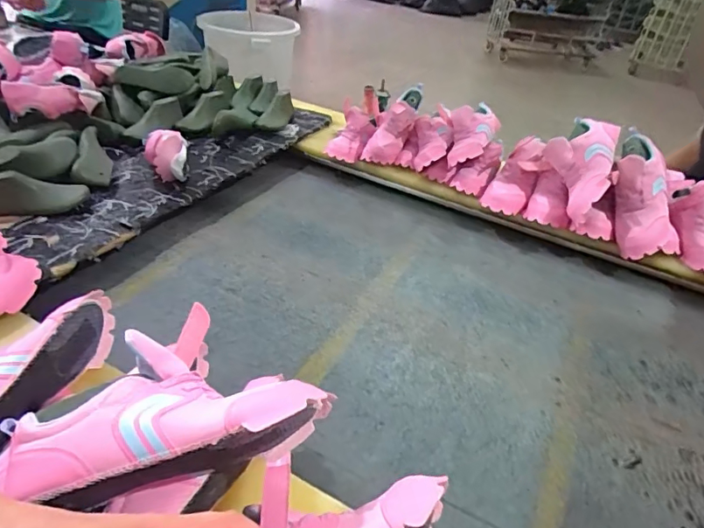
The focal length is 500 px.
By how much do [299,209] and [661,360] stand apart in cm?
75.6

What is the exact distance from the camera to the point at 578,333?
35.17 inches

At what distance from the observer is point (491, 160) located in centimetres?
118.2

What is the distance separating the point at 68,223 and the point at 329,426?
23.61 inches

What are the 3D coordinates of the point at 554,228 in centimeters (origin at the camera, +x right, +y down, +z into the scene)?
(43.1, -7.6, 106.9)

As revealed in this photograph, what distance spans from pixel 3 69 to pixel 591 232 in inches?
54.29

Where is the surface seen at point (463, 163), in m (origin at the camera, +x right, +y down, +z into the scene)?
(0.255, -0.230, 1.149)

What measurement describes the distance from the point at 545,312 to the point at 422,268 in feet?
0.79

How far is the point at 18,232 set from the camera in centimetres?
83.6

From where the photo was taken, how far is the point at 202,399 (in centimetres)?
42.7

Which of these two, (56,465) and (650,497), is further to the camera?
(650,497)

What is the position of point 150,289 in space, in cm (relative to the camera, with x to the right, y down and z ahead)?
(-34.8, 4.5, 85.8)

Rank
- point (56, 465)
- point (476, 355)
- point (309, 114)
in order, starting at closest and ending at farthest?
point (56, 465) → point (476, 355) → point (309, 114)

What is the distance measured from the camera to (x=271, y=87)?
1.39 metres

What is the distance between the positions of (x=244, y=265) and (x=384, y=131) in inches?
19.46

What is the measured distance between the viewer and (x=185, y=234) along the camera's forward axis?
99.2cm

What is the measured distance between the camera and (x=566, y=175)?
1057 mm

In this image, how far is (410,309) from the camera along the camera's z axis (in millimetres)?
887

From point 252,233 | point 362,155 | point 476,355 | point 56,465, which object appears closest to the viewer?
point 56,465

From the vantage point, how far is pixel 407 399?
0.73 m

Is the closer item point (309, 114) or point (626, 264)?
point (626, 264)

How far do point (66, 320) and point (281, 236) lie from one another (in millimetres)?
502

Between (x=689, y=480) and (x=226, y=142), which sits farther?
(x=226, y=142)
